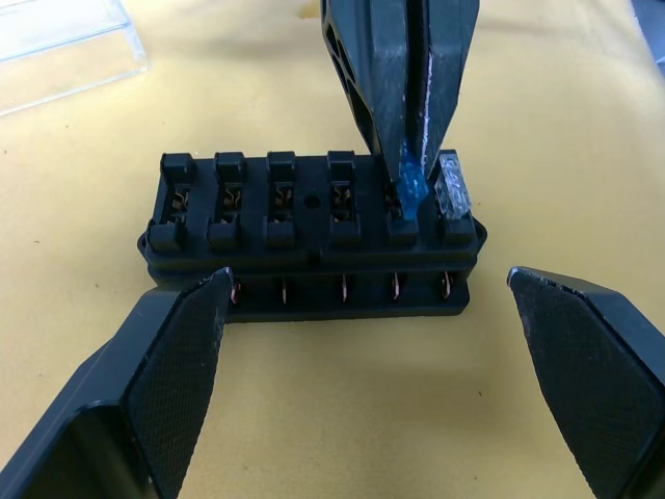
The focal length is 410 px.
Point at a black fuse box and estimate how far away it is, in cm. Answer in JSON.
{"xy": [317, 243], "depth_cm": 10.4}
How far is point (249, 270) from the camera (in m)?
0.106
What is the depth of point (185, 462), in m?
0.072
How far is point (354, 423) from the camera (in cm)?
10.5
